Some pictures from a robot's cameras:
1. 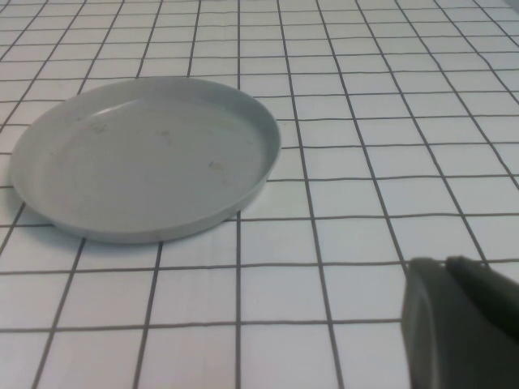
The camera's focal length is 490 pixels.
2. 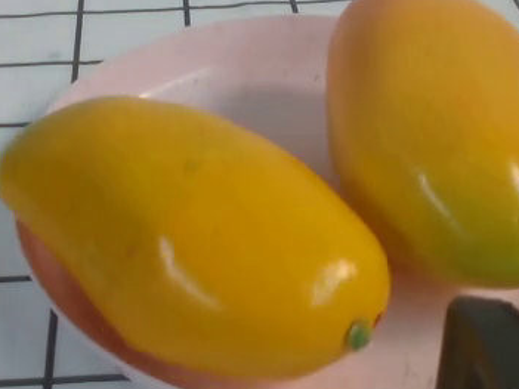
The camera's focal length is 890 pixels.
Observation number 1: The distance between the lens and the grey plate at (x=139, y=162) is 38 cm.
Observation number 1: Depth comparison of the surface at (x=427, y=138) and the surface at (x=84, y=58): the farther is the surface at (x=84, y=58).
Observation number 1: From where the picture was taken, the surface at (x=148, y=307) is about 28 cm away.
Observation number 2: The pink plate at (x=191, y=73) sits 36 cm from the camera.
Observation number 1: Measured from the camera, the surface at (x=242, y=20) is 59 cm away.
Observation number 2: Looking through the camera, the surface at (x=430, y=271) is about 25 cm away.
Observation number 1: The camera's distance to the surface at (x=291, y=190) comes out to 35 cm.
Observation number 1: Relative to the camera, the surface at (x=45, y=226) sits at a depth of 33 cm.
